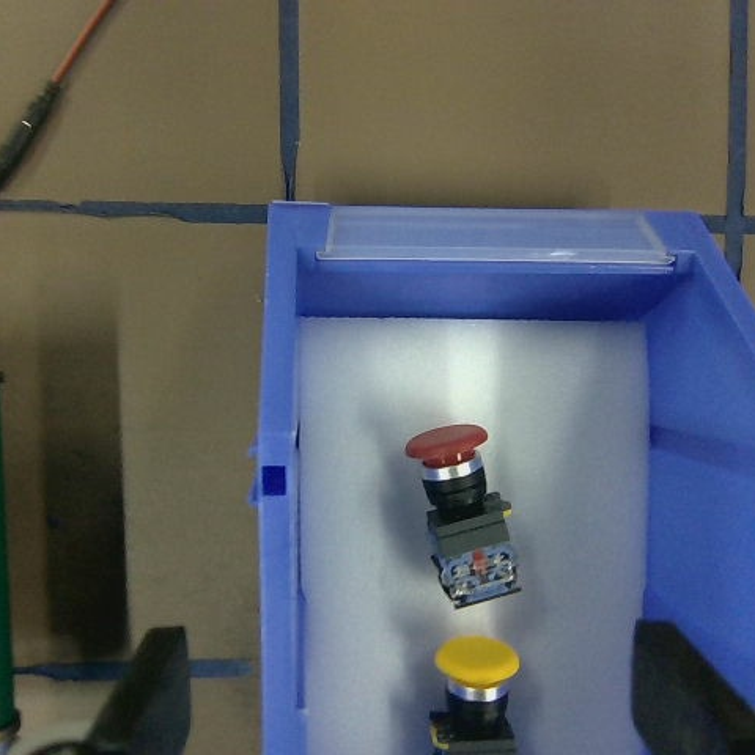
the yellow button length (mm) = 38
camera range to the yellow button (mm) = 345
